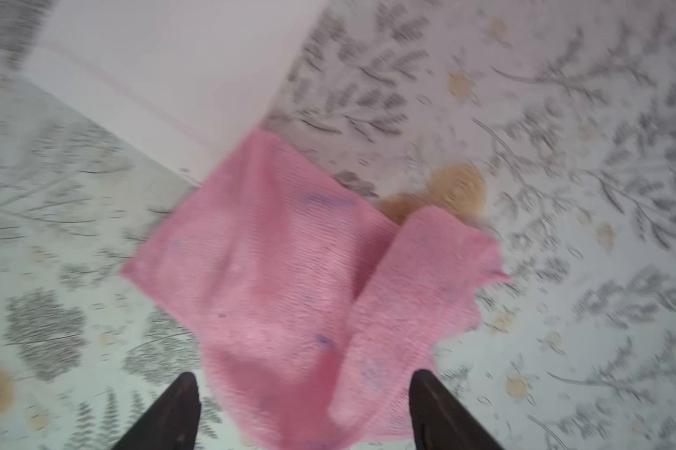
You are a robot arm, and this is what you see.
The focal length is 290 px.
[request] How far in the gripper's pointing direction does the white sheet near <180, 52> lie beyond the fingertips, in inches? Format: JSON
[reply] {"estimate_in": 6.5}
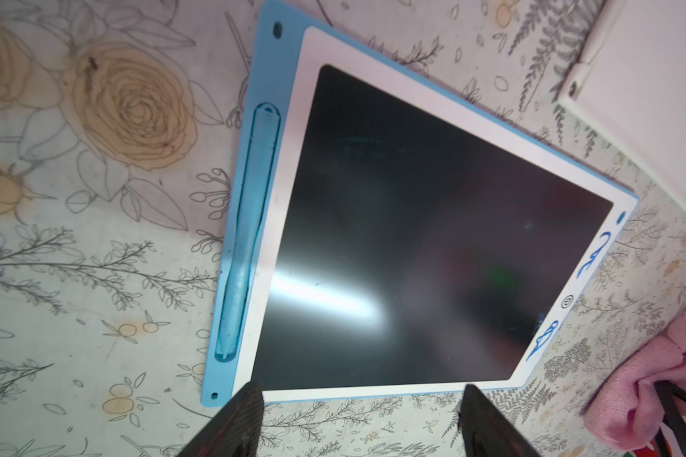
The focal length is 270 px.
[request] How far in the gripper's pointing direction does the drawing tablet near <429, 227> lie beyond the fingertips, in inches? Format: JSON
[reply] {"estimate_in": 3.2}
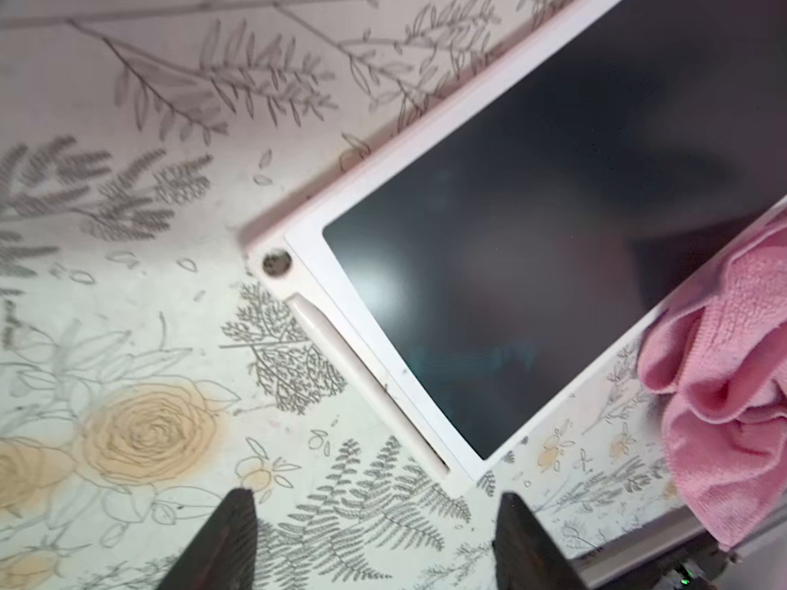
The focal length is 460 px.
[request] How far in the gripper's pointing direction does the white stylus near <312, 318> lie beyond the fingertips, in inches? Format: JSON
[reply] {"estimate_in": 2.3}
